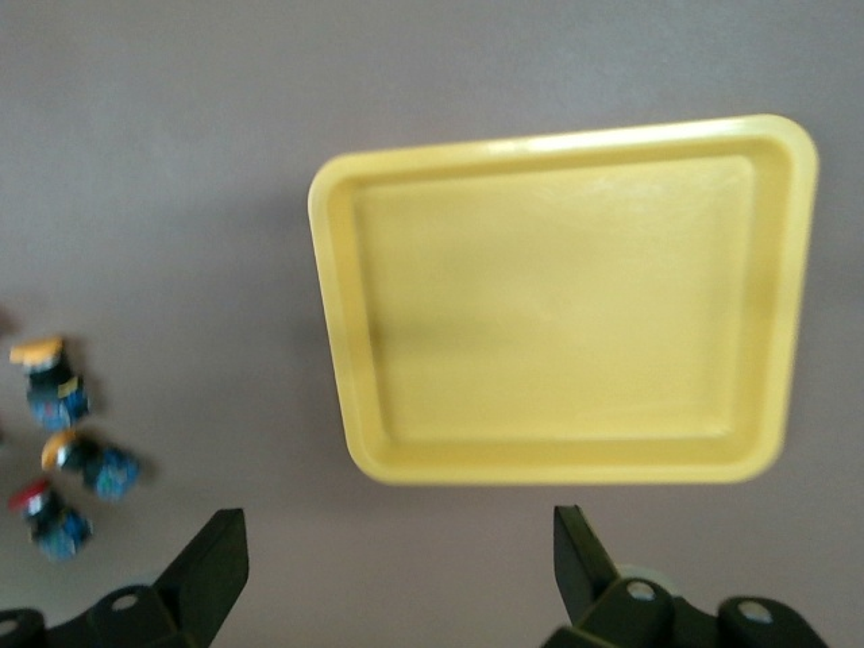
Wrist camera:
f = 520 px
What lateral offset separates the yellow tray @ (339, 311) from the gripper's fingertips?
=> left by 6.0 cm
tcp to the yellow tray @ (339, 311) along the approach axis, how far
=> 24.1 cm
